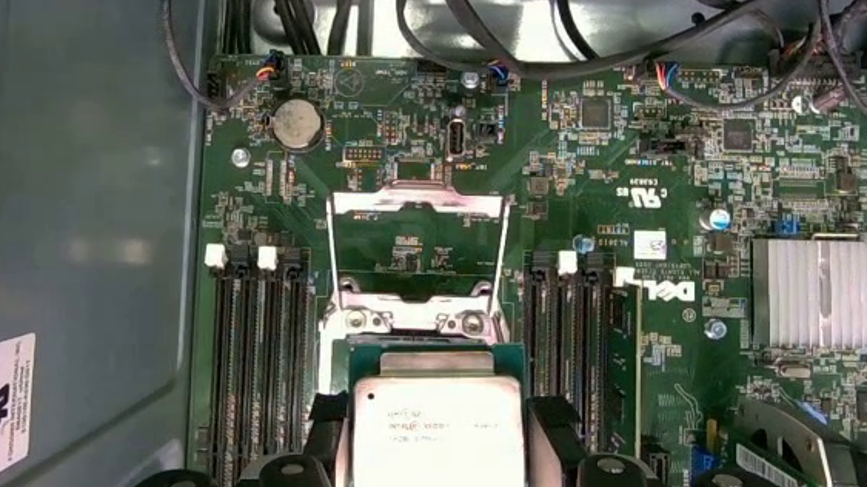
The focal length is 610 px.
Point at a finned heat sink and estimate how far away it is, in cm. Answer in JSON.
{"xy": [816, 295], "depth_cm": 23.2}
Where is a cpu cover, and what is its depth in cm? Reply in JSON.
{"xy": [416, 202], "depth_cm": 25.0}
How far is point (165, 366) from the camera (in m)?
0.229
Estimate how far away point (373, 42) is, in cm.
27.1
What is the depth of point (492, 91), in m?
0.254
